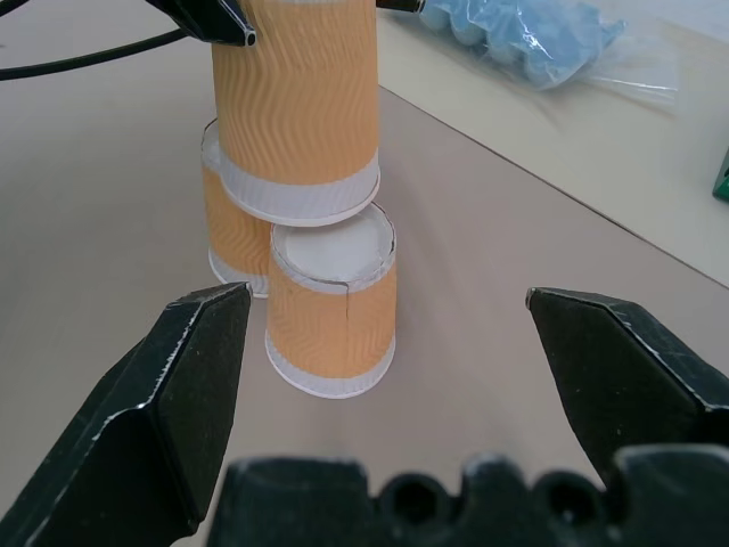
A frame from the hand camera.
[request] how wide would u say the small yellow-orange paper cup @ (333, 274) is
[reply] About 5.8 cm, judging by the image.
